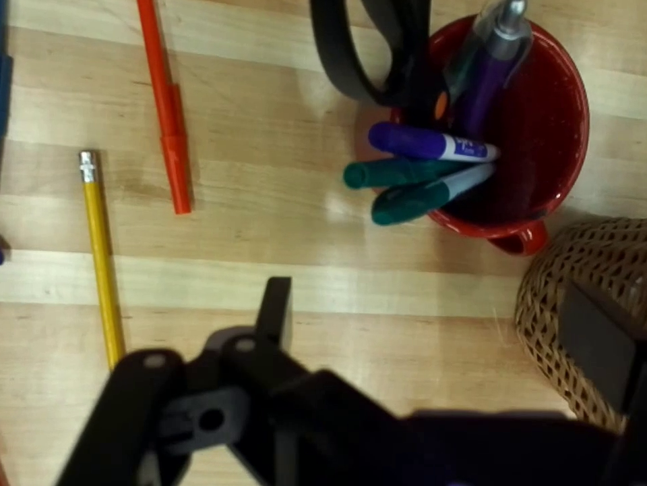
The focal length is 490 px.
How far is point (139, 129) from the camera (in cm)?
24.7
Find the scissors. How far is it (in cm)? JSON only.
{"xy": [414, 92], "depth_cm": 16.5}
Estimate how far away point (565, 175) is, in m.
0.216
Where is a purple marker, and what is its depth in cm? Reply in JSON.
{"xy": [414, 142], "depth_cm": 17.3}
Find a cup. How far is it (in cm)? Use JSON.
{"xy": [536, 123], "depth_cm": 23.7}
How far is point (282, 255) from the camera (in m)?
0.272
